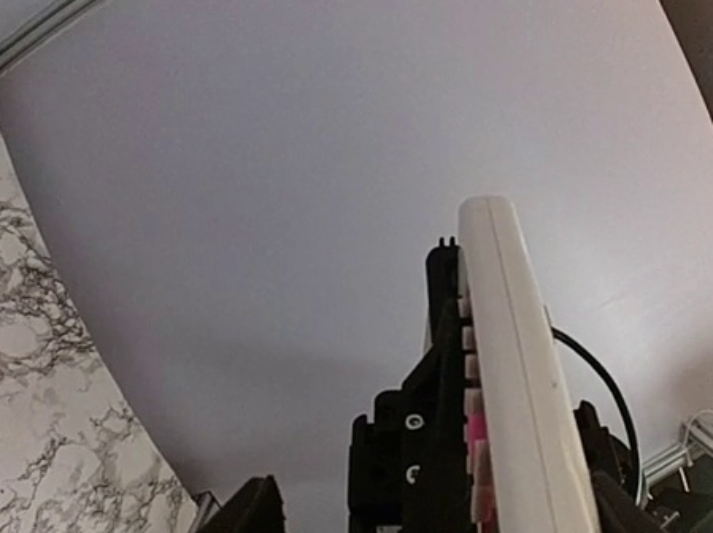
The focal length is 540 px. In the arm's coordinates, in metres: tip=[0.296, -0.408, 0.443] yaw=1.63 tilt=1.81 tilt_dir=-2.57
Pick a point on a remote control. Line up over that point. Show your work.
Remote control: at (518, 435)
Going straight down, the gripper lands at: (428, 504)
Gap right in the image ≈ -0.008 m (measured parallel to the ground, though from here the point appears right of the landing spot)
Gap up in the image ≈ -0.010 m (measured parallel to the ground, though from here the point appears above the landing spot)
Image right, in the arm's axes = (cos(yaw), sin(yaw)) = (cos(1.63), sin(1.63)) = (-0.059, 0.998)
Image up, in the arm's axes = (-sin(yaw), cos(yaw)) = (-0.998, -0.059)
Move = gap right × image right + gap up × image up = -0.008 × (-0.059, 0.998) + (-0.010) × (-0.998, -0.059) = (0.010, -0.007) m
Goal = tip + move = (0.296, -0.408) + (0.010, -0.007) = (0.306, -0.415) m
Distance to move = √(0.010² + (-0.007)²) = 0.012 m
Lined up to begin with (within 0.02 m)? 0.012 < 0.02, so yes
